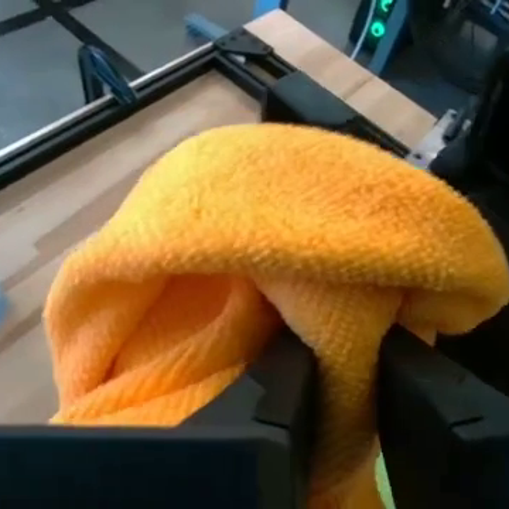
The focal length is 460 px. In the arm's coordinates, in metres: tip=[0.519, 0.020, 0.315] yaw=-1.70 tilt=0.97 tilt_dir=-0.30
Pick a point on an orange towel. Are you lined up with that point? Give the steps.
Orange towel: at (337, 340)
Where the gripper would land, going straight down: (228, 499)
Error right in the image: about -0.009 m (measured in the arm's xy plane; from this camera angle, the point appears right of the landing spot)
Error up in the image: about -0.010 m (measured in the arm's xy plane; from this camera angle, the point appears above the landing spot)
Image right, in the arm's axes = (cos(yaw), sin(yaw)) = (cos(-1.70), sin(-1.70)) = (-0.129, -0.992)
Image up, in the arm's axes = (-sin(yaw), cos(yaw)) = (0.992, -0.129)
Move = error right * image right + error up * image up = -0.009 * (-0.129, -0.992) + (-0.010) * (0.992, -0.129) = (-0.009, 0.010) m
Target = tip + move = (0.519, 0.020) + (-0.009, 0.010) = (0.510, 0.030) m
Length of the move = sqrt((-0.009)^2 + 0.010^2) = 0.013 m
Lined up (within 0.02 m)? 0.013 < 0.02, so yes
